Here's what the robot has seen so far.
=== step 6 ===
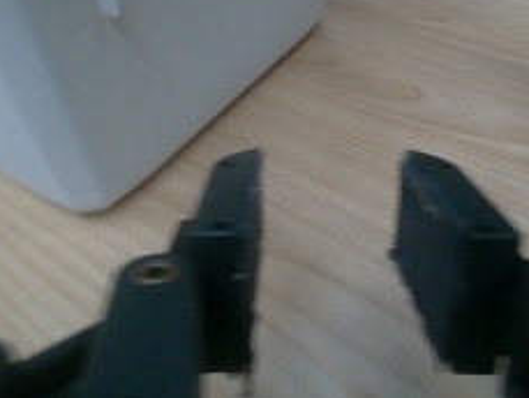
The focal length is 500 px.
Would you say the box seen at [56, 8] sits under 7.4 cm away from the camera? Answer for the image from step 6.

no

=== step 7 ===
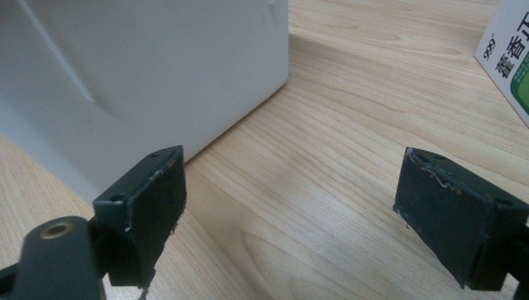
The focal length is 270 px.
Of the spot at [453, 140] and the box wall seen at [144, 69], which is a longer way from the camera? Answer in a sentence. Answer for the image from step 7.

Of the pair the spot at [453, 140] and the box wall seen at [144, 69], the one farther out is the spot at [453, 140].

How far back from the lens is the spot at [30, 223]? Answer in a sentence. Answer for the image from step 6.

From the lens, the spot at [30, 223] is about 17.1 cm away.

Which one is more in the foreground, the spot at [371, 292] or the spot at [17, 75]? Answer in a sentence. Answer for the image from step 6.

In the comparison between the spot at [371, 292] and the spot at [17, 75], the closer to the camera is the spot at [17, 75].

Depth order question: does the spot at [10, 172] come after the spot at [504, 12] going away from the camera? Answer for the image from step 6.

no

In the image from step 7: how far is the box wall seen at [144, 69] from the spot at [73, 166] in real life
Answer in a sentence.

Measured in 3D, the distance from the spot at [73, 166] to the box wall seen at [144, 69] is 5.1 cm.

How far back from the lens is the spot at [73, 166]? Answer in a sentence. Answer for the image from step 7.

The spot at [73, 166] lies at roughly 11.4 cm from the camera.

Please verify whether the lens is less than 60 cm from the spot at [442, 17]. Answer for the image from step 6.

yes

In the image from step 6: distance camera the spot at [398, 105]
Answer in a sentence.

The distance from the camera to the spot at [398, 105] is 20.1 cm.

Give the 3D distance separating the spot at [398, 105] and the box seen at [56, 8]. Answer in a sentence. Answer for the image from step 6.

In the real scene, the spot at [398, 105] and the box seen at [56, 8] are separated by 13.4 cm, point to point.

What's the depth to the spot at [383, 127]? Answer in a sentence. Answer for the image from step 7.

The spot at [383, 127] appears at a camera distance of 17.1 cm.

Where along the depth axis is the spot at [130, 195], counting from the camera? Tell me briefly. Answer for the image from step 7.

The depth of the spot at [130, 195] is 6.4 cm.

